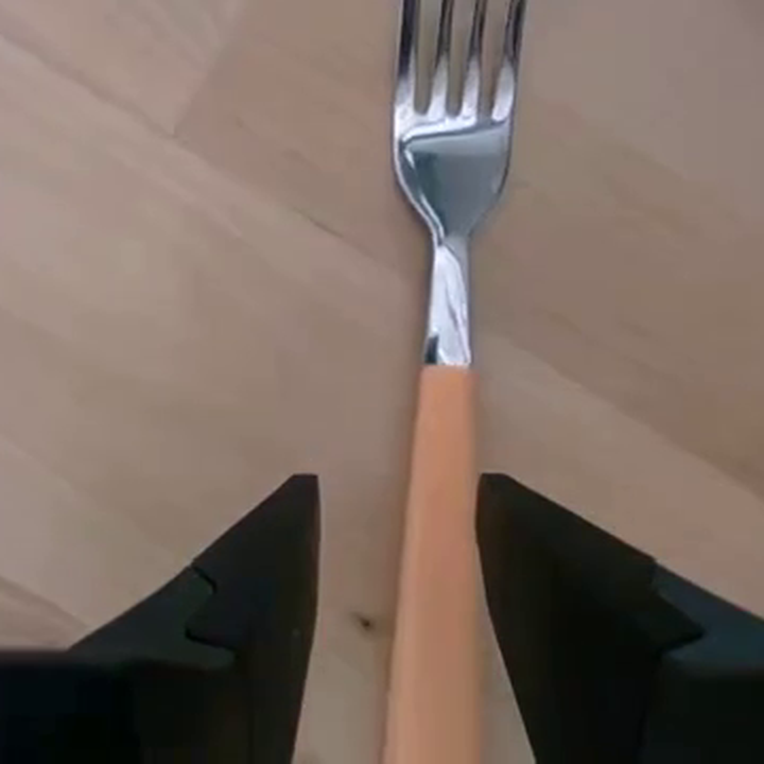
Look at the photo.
Q: How far ahead along the tool axis is the fork at pixel 440,489 from the TCP, in cm? Leave out the unit.
A: 2.4
Q: In the left-right direction, how far is the fork at pixel 440,489 from the fingers, in cm? Leave out the unit. Positive means right.
A: +0.9
